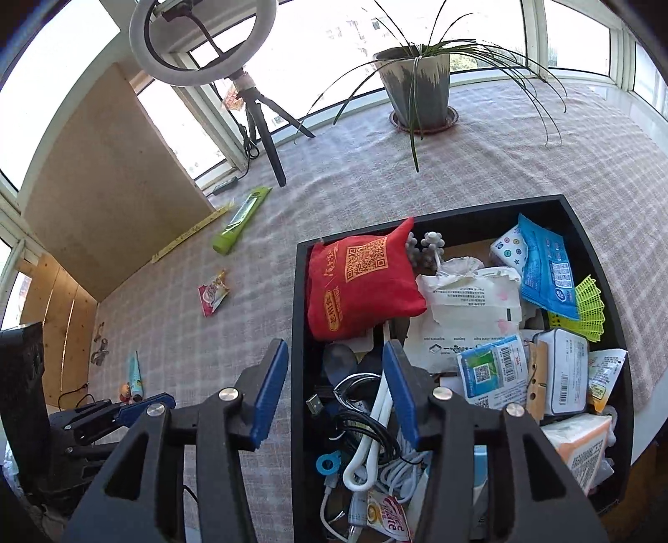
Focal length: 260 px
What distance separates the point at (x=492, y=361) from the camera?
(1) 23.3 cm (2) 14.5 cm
2
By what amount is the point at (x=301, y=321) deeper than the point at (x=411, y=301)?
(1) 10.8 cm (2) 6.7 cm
2
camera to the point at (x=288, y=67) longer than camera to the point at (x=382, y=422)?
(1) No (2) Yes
2
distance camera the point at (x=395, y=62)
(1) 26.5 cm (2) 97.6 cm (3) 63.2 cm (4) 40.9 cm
1
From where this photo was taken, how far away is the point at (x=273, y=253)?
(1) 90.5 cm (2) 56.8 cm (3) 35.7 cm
3
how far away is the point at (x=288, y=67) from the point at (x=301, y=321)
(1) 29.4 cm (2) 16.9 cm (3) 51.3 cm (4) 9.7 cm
3
